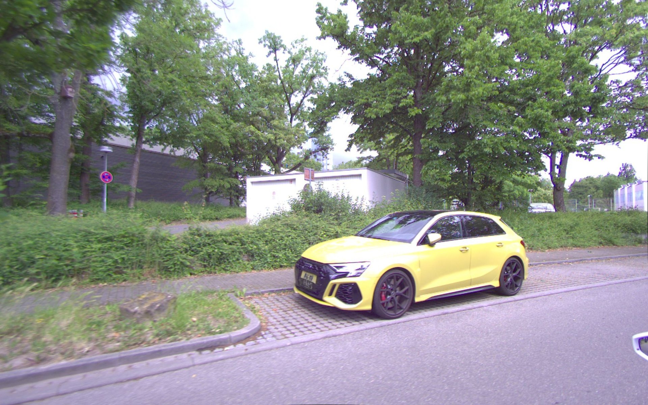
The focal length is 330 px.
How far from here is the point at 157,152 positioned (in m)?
31.0

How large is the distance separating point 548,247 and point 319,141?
79.3ft

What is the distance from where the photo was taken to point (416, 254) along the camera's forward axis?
182 inches

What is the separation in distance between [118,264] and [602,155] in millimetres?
16938

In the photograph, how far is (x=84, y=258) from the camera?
20.6 ft

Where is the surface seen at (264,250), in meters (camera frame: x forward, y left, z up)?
(7.70, 1.44, -1.01)

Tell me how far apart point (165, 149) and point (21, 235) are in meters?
30.1

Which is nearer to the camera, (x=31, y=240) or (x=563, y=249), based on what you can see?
(x=31, y=240)

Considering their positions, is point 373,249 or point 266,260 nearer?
point 373,249

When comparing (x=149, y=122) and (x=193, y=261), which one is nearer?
(x=193, y=261)

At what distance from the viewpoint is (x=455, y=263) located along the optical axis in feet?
16.6

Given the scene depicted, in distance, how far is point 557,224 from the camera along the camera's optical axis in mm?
13654

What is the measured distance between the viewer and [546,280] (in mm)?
6543

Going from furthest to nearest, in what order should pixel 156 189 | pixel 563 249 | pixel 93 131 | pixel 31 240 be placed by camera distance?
pixel 156 189 > pixel 93 131 > pixel 563 249 > pixel 31 240

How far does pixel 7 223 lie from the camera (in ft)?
21.8

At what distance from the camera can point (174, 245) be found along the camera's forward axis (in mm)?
7060

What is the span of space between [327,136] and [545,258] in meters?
25.4

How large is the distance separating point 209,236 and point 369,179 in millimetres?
8964

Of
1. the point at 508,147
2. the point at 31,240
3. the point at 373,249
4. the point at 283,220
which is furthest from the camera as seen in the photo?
the point at 508,147

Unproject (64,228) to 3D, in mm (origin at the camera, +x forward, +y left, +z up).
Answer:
(6662, 5245, -466)

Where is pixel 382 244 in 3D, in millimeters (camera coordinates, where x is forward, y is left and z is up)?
(4563, -769, -520)

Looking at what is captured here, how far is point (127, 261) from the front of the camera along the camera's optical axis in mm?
6481

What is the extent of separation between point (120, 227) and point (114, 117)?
1490cm
